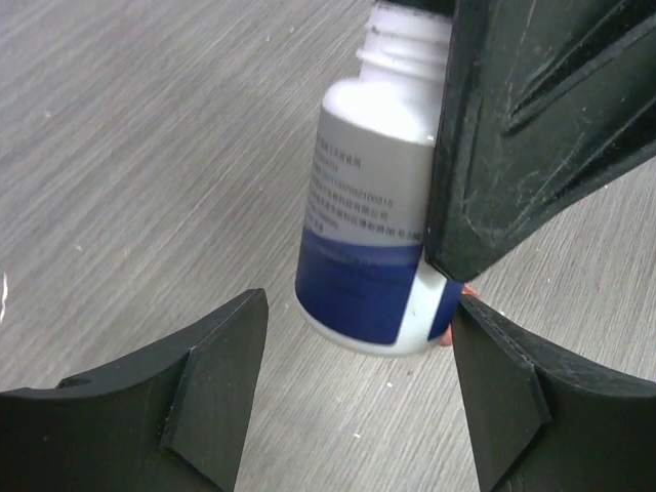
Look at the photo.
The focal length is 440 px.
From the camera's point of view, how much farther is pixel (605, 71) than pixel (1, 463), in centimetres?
3.0 centimeters
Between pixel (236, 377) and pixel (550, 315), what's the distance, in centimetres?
26.0 centimeters
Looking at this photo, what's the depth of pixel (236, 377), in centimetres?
11.8 centimeters
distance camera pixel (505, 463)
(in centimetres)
9.2 centimeters
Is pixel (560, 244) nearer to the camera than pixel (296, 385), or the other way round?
Pixel (296, 385)
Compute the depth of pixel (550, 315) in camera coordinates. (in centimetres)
30.2 centimeters
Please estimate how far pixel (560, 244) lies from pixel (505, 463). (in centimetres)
27.5 centimeters
